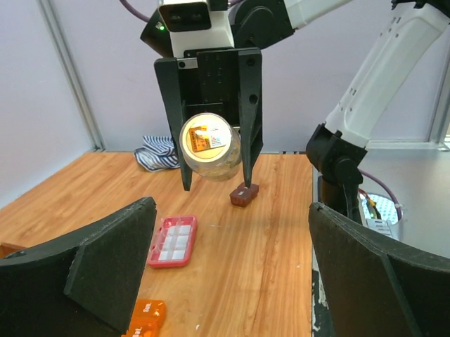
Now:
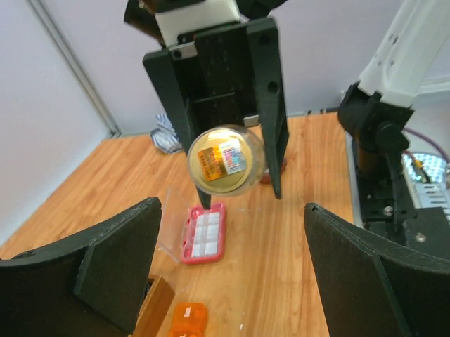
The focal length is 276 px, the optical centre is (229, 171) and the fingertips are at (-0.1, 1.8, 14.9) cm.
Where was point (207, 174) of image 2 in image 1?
[194, 146]
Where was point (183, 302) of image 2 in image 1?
[144, 299]
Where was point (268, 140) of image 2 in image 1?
[245, 138]
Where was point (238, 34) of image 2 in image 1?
[231, 56]
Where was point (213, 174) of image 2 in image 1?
[199, 146]
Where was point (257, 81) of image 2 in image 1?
[242, 93]
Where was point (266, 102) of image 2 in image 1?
[247, 109]
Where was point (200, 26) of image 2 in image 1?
[203, 47]
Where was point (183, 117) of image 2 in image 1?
[178, 113]
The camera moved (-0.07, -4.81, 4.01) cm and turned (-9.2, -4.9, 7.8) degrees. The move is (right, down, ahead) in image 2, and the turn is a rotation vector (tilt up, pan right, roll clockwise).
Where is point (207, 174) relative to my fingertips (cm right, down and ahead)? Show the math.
In image 1: (194, 146)
Lens distortion: small
Corrected for the turn = (194, 146) rotated by (9.2, 4.9, -7.8) degrees = (211, 104)
Shift in y = 104 − 174 = -70 px
Pixels from centre = 104 − 171 = -67 px
Depth = (focal length × move down − pixels from centre × move ahead) ÷ shift = (276 × (-4.81) − (-67) × 4.01) ÷ (-70) = (-1327.56 − (-268.67)) ÷ (-70) = -1058.89 ÷ (-70) = 15.1 cm
Right of the camera = (x − centre x) × depth ÷ focal length = (207 − 229) × 15.1 ÷ 276 = -1.2 cm
Down from the camera = (y − centre y) × depth ÷ focal length = (174 − 171) × 15.1 ÷ 276 = 0.2 cm
From the fingertips = (right, down, depth) − fingertips = (-1.2, 0.2, 15.1) − (-0.1, 1.8, 14.9) = (-1.1, -1.6, 0.2) cm
Between the fingers? maybe
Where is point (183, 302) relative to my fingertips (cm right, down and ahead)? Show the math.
In image 1: (144, 299)
Lens distortion: small
Corrected for the turn = (144, 299) rotated by (9.2, 4.9, -7.8) degrees = (187, 255)
Shift in y = 255 − 302 = -47 px
Pixels from centre = 255 − 171 = 84 px
Depth = (focal length × move down − pixels from centre × move ahead) ÷ shift = (276 × (-4.81) − 84 × 4.01) ÷ (-47) = (-1327.56 − 336.84) ÷ (-47) = -1664.4 ÷ (-47) = 35.4 cm
Right of the camera ≈ -6.0 cm
Down from the camera ≈ 17.2 cm
From the fingertips = (right, down, depth) − fingertips = (-6.0, 17.2, 35.4) − (-0.1, 1.8, 14.9) = (-5.9, 15.4, 20.5) cm
Between the fingers? no
